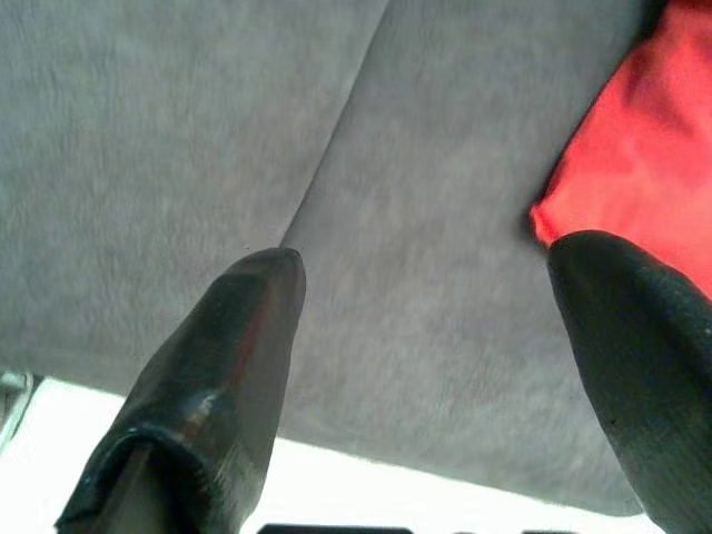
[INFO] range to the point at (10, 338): 9 inches
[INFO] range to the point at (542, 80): 12 inches
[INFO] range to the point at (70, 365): 10 inches
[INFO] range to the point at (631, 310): 3 inches
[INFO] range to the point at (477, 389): 13 inches
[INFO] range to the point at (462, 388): 13 inches
